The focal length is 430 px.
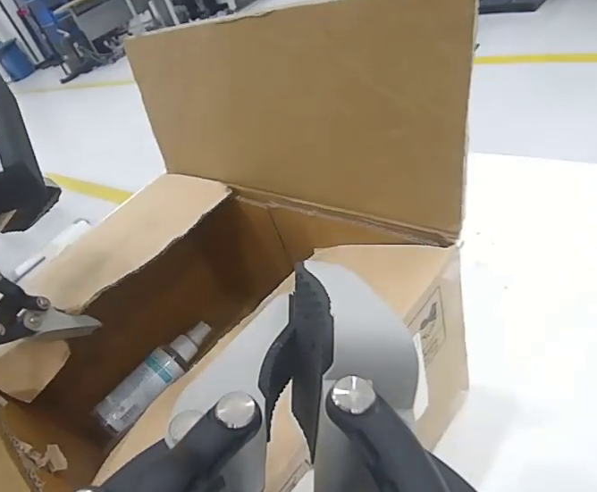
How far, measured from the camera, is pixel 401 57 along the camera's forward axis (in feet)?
0.73

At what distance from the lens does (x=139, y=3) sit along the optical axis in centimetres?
509.0

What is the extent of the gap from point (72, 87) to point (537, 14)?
4465mm

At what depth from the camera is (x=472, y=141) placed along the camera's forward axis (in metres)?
1.71

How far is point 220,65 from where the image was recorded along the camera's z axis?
0.31 metres

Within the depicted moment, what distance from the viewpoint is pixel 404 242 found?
10.86 inches

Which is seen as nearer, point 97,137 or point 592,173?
point 592,173

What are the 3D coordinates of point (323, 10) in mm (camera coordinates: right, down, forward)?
(12, -125, 240)

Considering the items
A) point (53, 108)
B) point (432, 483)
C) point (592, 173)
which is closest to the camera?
point (432, 483)

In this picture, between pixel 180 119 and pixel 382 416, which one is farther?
pixel 180 119

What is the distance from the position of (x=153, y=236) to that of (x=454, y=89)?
239mm

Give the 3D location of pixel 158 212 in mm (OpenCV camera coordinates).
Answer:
(-121, -27, 369)

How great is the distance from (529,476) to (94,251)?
1.218 ft

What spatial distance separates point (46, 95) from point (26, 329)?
18.334ft

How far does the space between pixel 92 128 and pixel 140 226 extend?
350.4cm

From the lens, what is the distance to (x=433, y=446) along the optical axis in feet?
1.00

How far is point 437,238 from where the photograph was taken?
25.8 centimetres

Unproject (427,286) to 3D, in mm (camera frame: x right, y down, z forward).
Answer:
(70, 23, 239)

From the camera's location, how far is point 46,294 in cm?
32.3

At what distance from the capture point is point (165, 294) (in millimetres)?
409

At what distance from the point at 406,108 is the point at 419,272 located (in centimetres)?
9.1

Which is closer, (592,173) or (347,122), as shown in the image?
(347,122)

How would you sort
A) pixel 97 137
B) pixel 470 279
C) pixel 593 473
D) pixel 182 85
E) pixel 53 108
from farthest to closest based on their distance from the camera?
pixel 53 108 > pixel 97 137 > pixel 470 279 > pixel 182 85 > pixel 593 473
